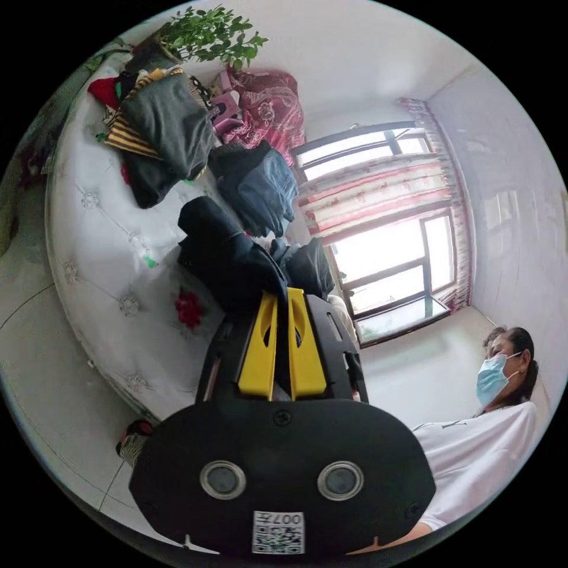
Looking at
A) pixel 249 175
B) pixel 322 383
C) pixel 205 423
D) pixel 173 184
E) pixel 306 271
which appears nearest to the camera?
pixel 205 423

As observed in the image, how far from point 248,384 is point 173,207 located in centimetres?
51.1

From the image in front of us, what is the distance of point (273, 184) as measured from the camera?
0.622m

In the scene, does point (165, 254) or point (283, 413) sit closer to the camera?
point (283, 413)

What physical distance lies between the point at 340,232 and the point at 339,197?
17.89 inches

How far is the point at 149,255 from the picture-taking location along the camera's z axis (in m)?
0.273

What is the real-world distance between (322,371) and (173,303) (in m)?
0.329

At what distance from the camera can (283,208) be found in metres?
0.673

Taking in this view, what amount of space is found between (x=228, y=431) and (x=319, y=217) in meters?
2.155

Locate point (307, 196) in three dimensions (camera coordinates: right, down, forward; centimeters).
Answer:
(22.3, -108.8, 178.4)

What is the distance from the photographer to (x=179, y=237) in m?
0.375

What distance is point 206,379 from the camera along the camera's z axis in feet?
0.202

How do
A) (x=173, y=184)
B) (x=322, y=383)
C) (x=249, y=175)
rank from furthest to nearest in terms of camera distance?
1. (x=249, y=175)
2. (x=173, y=184)
3. (x=322, y=383)

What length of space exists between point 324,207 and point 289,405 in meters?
2.129

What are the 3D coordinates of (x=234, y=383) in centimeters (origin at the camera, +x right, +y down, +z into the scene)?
(-2.3, 3.9, 6.0)

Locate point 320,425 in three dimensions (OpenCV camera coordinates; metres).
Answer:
(0.011, 0.045, 0.043)

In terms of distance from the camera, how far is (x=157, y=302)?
25.4cm

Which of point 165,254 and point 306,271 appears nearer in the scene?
point 165,254

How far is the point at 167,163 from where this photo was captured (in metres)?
0.229

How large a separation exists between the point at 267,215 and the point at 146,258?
1.722 ft

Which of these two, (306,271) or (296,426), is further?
(306,271)

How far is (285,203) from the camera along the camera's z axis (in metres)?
0.690

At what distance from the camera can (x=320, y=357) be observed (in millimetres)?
73
